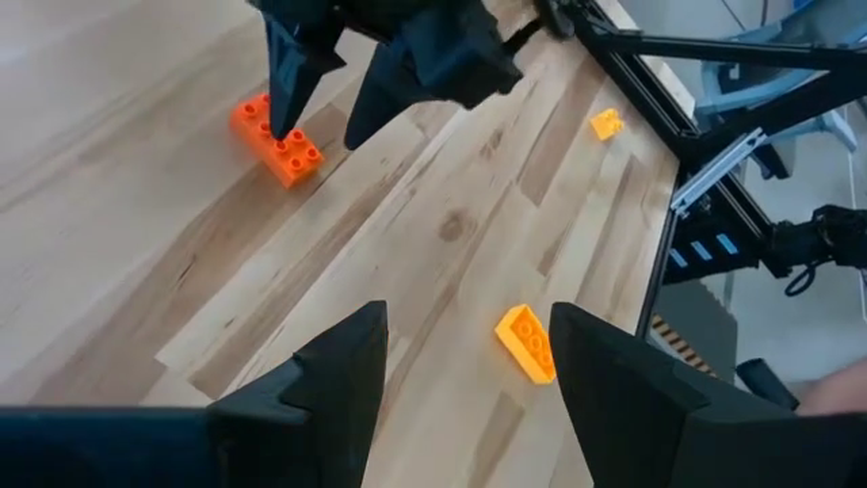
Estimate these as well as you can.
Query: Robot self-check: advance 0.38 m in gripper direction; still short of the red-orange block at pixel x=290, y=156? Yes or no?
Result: No
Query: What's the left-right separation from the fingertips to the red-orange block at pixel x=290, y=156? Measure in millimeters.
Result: Estimate: 117 mm left.
